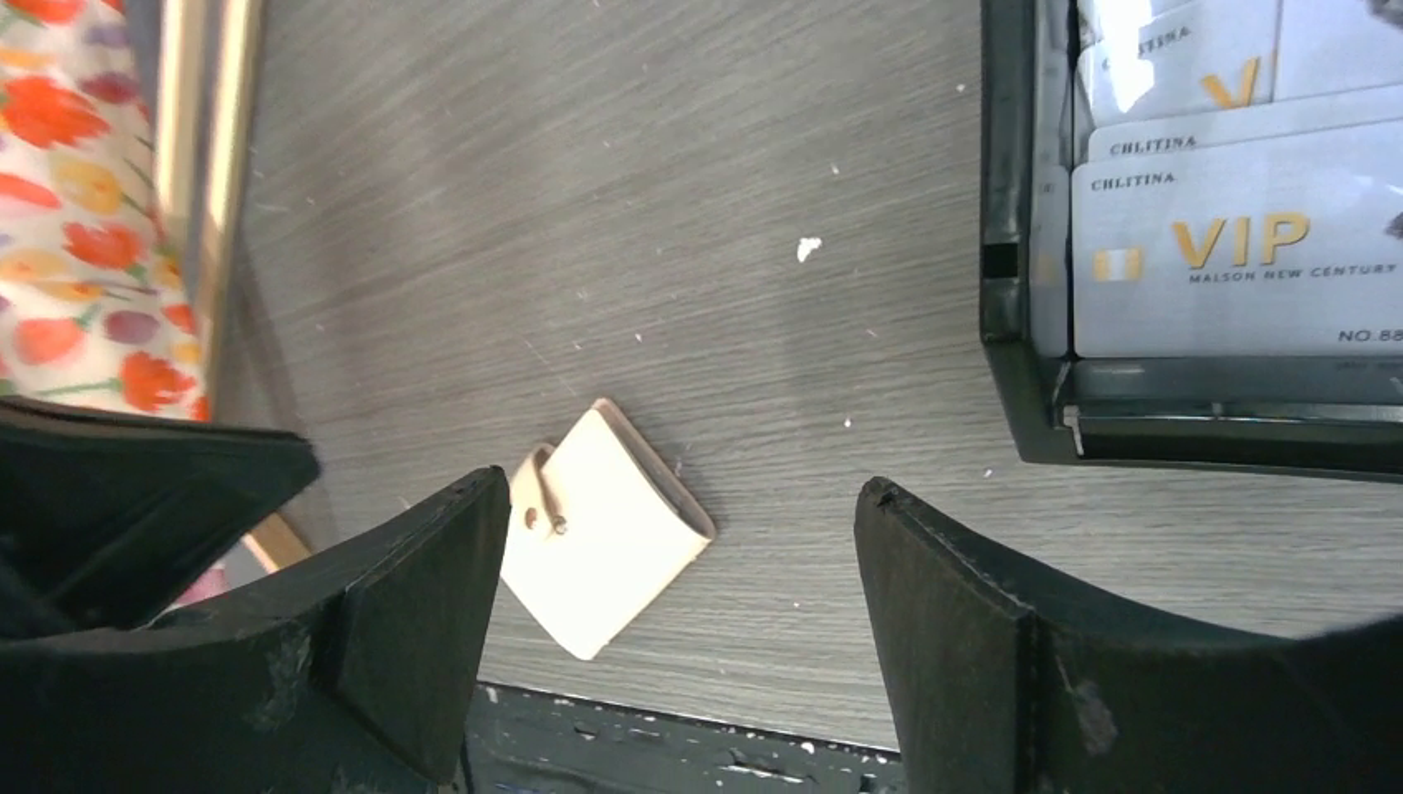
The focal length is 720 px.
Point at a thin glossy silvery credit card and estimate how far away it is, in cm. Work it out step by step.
Location: (1240, 235)
Edges: (1237, 144), (1238, 354)
Size in the image = sqrt((1238 - 1237)^2 + (354 - 144)^2) = 210 px
Physical size: about 5.3 cm
Distance from the camera = focal length * physical size / size in the image = 720 * 5.3 / 210 = 18.2 cm
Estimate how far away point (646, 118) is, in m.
0.274
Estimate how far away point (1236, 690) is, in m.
0.048
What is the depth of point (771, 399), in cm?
26.9
